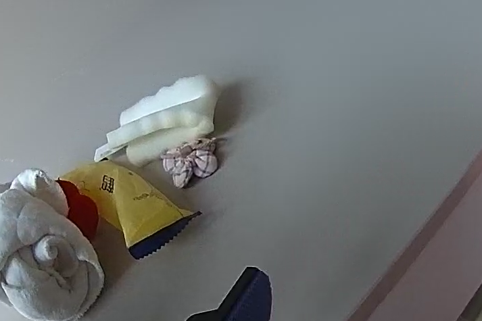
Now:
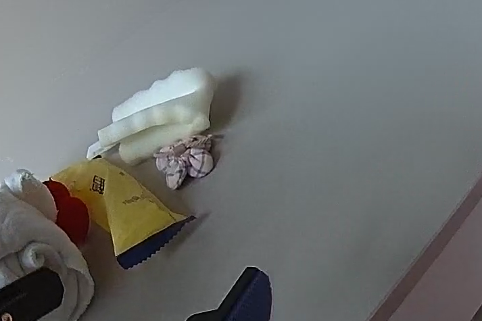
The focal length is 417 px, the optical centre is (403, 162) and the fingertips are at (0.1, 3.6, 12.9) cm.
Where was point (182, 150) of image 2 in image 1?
[188, 151]
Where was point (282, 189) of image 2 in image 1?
[282, 188]
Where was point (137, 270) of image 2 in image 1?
[147, 261]
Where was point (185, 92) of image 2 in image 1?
[190, 97]
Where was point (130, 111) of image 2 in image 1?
[137, 115]
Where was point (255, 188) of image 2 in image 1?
[257, 187]
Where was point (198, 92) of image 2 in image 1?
[203, 98]
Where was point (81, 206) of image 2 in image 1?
[90, 204]
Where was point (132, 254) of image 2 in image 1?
[142, 245]
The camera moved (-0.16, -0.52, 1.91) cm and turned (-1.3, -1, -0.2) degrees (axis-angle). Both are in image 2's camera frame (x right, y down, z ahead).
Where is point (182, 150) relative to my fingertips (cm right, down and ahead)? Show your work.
Match in image 1: (188, 151)
Lens distortion: large, but it mostly cancels out here
Without the rotation = (188, 151) rotated by (1.3, 1, 0.2) degrees = (197, 141)
Parallax in x = 197 − 182 = 15 px
Pixels from centre = 197 − 403 = -206 px
Depth = (focal length × move right − pixels from centre × move ahead) / parallax = (417 × (-0.16) − (-206) × 1.91) / 15 = (-66.72 − (-393.46)) / 15 = 326.74 / 15 = 21.8 cm
Right of the camera ≈ -12.9 cm
Down from the camera ≈ -0.7 cm
Offset = (right, down, depth) − fingertips = (-12.9, -0.7, 21.8) − (0.1, 3.6, 12.9) = (-13.0, -4.3, 8.9) cm
Between the fingers? no
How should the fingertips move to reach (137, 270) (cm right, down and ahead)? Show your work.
Match in image 1: (147, 261)
Lens distortion: too large to triangulate
Depth ≈ 18.1 cm
Right of the camera ≈ -14.0 cm
Down from the camera ≈ 5.7 cm
Offset = (right, down, depth) − fingertips = (-14.0, 5.7, 18.1) − (0.1, 3.6, 12.9) = (-14.1, 2.1, 5.2) cm
Between the fingers? no
